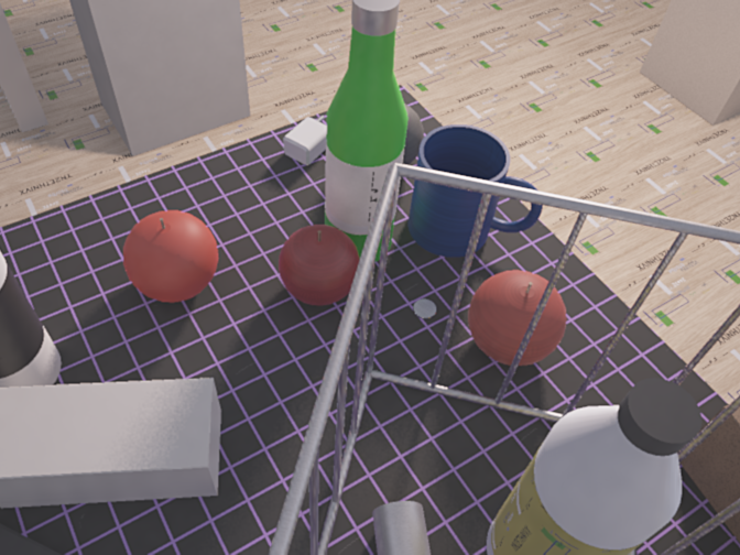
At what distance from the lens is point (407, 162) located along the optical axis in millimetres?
636

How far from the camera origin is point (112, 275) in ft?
1.855

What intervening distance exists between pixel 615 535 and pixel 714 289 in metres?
1.640

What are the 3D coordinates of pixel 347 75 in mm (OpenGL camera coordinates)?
(-16, 139, -465)

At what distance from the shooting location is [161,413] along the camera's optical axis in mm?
438

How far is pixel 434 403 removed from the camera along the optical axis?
20.16 inches

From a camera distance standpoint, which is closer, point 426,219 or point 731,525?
point 731,525

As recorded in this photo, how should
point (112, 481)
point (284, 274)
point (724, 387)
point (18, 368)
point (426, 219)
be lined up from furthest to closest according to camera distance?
point (724, 387) > point (426, 219) > point (284, 274) > point (18, 368) > point (112, 481)

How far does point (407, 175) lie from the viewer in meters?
0.349

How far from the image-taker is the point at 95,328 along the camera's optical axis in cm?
53.3

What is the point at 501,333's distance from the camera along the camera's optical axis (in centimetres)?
49.3

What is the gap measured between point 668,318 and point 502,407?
1.349 metres

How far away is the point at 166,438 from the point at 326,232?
19.7 centimetres

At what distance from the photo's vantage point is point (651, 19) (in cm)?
253.2

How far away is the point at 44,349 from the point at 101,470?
11.7 cm

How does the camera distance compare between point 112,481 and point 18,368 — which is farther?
point 18,368

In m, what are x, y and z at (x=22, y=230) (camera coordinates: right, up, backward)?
(-0.308, 0.042, -0.589)
